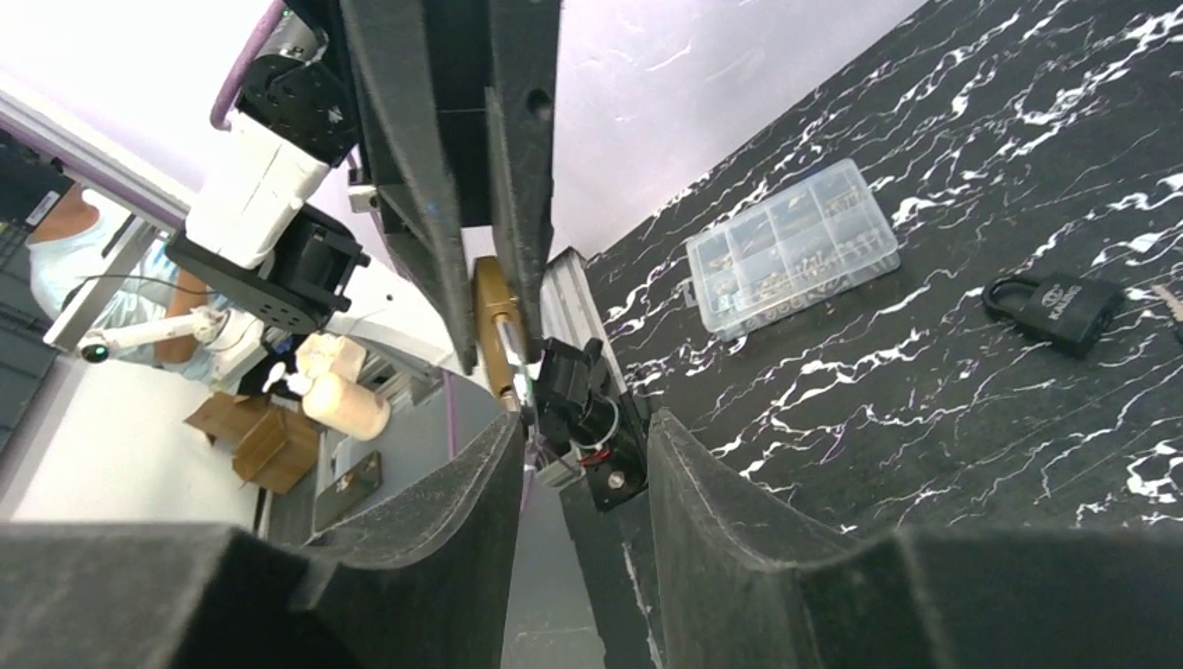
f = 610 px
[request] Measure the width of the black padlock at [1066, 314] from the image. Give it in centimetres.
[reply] 5.3 cm
